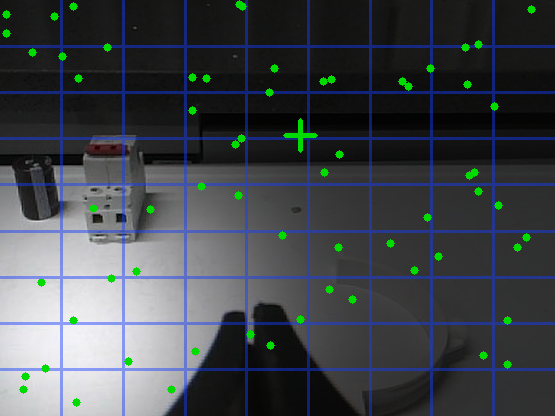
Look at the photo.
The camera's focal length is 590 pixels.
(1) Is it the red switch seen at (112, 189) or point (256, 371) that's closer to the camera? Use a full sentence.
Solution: The nearer to the camera, of the red switch seen at (112, 189) and point (256, 371), is point (256, 371).
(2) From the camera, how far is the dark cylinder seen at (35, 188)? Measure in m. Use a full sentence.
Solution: The dark cylinder seen at (35, 188) has a depth from the camera of 0.471 m.
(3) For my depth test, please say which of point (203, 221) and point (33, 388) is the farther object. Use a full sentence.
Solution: As for point (203, 221) and point (33, 388), the farther away is point (203, 221).
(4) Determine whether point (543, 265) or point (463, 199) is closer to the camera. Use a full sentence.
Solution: From the camera's viewpoint, the closer of point (543, 265) and point (463, 199) is point (543, 265).
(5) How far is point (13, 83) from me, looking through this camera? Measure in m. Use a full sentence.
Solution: The estimated depth of point (13, 83) from the camera is 0.517 m.
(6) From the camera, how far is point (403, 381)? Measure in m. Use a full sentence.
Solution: The camera is separated from point (403, 381) by 0.320 m.
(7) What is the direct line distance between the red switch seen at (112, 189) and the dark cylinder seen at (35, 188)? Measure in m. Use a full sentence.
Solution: A straight line from the red switch seen at (112, 189) to the dark cylinder seen at (35, 188) would be 0.079 m long.
